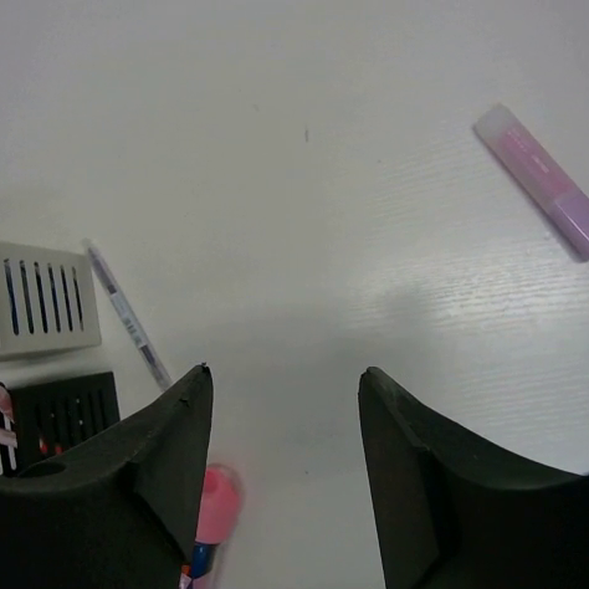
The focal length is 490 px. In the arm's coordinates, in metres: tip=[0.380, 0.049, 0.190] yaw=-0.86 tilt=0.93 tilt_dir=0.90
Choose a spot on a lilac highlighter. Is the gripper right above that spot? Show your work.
Lilac highlighter: pixel (568, 208)
Spot straight below the gripper: (359, 348)
Gap right in the picture ≈ 0.133 m
Gap up in the picture ≈ 0.087 m
Picture right, in the arm's axes = (cos(yaw), sin(yaw)) = (cos(-0.86), sin(-0.86)) = (0.652, -0.758)
Picture up, in the arm's axes = (-sin(yaw), cos(yaw)) = (0.758, 0.652)
Move = gap right × picture right + gap up × picture up = 0.133 × (0.652, -0.758) + 0.087 × (0.758, 0.652) = (0.153, -0.044) m
New position = tip + move = (0.380, 0.049) + (0.153, -0.044) = (0.533, 0.005) m
Distance to move = √(0.153² + (-0.044)²) = 0.159 m
Lined up (within 0.02 m)? 0.159 ≥ 0.02, so no
